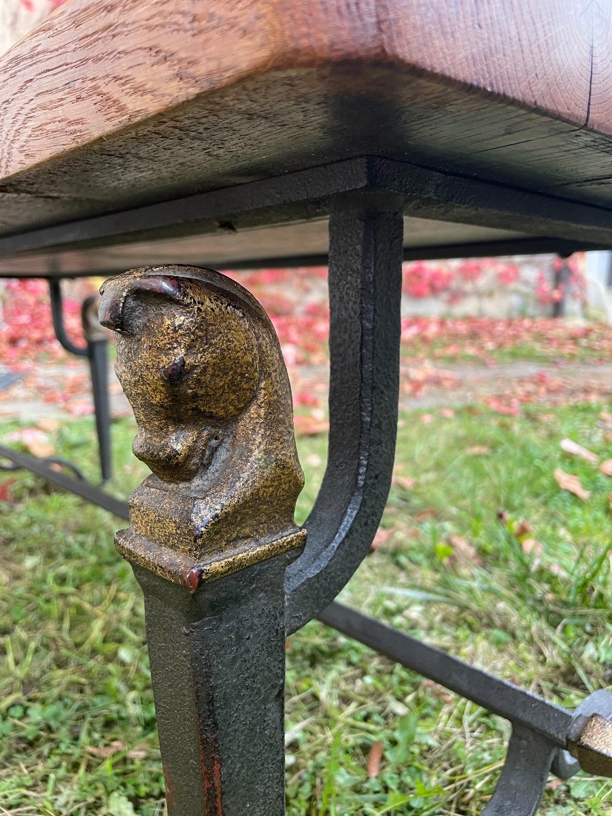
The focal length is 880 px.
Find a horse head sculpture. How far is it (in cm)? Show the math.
Pixel: (202, 423)
Edge pixels: (178, 266), (227, 572)
Apparent size = sqrt((227 - 178)^2 + (572 - 266)^2) = 310 px
Physical size ≈ 8.0 cm
Depth = focal length * physical size / apparent size = 880 * 8.0 / 310 = 22.7 cm
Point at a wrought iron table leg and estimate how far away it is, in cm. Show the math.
Pixel: (211, 528)
Edge pixels: (186, 266), (231, 813)
Apparent size = sqrt((231 - 186)^2 + (813 - 266)^2) = 549 px
Physical size ≈ 14.5 cm
Depth = focal length * physical size / apparent size = 880 * 14.5 / 549 = 23.2 cm
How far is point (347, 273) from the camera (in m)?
0.254
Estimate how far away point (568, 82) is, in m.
0.192
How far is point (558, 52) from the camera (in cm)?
18.7
